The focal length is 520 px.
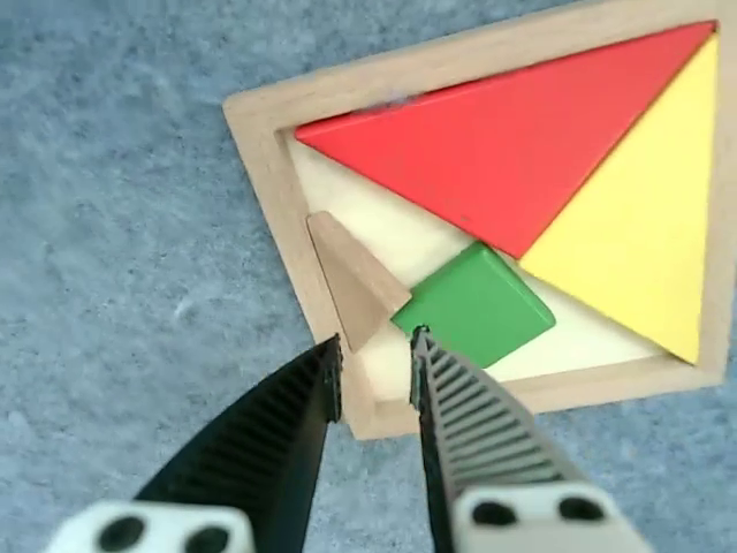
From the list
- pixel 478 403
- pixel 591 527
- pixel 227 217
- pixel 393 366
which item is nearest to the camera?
pixel 591 527

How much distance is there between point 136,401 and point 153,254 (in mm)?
66

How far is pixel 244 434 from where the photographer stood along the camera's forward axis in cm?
9.4

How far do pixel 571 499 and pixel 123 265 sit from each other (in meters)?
0.138

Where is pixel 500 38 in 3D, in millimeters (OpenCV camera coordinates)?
(29, -52, 114)

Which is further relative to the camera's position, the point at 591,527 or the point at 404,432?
the point at 404,432

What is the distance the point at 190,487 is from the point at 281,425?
2.0 cm

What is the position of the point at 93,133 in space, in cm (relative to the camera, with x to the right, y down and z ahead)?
(-7.3, -3.8, 13.8)

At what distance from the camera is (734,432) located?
18.8 centimetres

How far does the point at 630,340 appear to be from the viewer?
0.165m

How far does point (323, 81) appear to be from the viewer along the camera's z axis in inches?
4.74

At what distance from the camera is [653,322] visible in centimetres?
15.2

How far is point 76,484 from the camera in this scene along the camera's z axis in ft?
0.715

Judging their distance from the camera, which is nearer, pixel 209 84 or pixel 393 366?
pixel 209 84

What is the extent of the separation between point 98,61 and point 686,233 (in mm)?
156

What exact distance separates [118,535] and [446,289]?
0.326 feet

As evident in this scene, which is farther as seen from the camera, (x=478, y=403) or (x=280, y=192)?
(x=280, y=192)

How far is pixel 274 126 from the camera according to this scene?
4.96 inches

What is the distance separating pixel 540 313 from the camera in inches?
5.92

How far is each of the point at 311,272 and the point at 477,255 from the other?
47mm

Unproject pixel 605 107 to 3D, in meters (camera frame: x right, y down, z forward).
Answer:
(0.055, -0.039, 0.121)

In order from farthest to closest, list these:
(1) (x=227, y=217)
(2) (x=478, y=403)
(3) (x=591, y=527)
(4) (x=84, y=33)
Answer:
(1) (x=227, y=217), (4) (x=84, y=33), (2) (x=478, y=403), (3) (x=591, y=527)

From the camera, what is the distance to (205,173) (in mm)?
143
